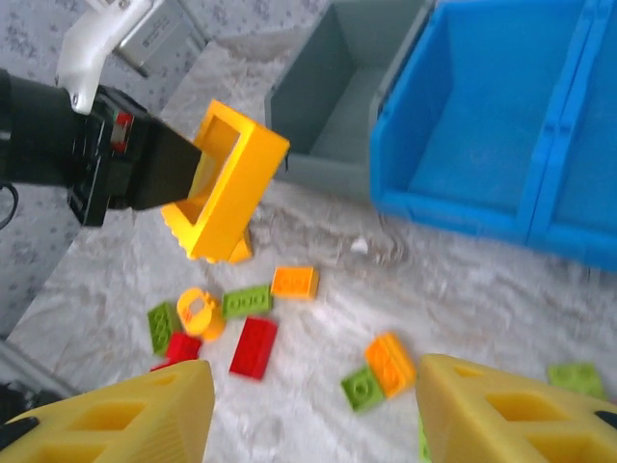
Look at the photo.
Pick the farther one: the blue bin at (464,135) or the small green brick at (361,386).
blue bin
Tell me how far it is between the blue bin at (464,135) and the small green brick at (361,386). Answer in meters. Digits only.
0.312
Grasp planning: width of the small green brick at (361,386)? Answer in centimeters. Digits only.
3.1
